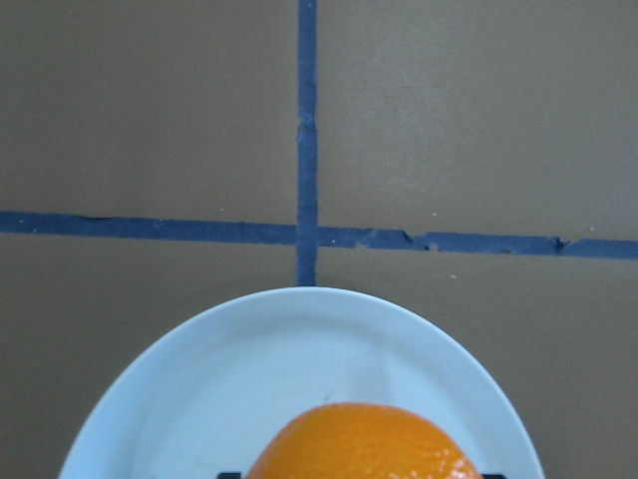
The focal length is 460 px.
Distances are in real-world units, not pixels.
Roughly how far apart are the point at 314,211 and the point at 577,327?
13.8 centimetres

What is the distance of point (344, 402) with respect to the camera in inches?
7.47

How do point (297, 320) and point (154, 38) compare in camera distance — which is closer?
point (297, 320)

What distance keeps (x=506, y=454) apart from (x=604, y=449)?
53 mm

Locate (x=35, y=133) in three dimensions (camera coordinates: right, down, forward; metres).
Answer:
(-0.134, -0.049, 0.217)

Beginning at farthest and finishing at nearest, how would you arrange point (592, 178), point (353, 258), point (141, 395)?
point (592, 178)
point (353, 258)
point (141, 395)

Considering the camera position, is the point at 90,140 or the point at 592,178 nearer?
the point at 90,140

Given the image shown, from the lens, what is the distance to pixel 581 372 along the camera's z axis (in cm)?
21.5

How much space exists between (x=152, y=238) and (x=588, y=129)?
23.3 centimetres

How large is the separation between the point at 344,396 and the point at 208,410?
57mm

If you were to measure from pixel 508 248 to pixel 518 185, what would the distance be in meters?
0.035

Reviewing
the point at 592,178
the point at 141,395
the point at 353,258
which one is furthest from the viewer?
the point at 592,178

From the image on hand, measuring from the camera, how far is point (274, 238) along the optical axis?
8.52 inches

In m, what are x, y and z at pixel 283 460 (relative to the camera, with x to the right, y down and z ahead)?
(-0.012, 0.073, 0.152)

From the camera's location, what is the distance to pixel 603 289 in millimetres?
226

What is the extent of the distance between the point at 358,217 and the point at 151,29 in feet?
0.473

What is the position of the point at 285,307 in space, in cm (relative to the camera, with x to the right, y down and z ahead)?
(-1.5, 2.9, 19.5)

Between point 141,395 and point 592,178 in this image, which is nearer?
point 141,395

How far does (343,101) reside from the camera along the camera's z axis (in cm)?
23.7

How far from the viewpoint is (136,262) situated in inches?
8.16

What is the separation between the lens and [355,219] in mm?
222

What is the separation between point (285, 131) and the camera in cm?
23.1

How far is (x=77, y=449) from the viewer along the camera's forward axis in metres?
0.173
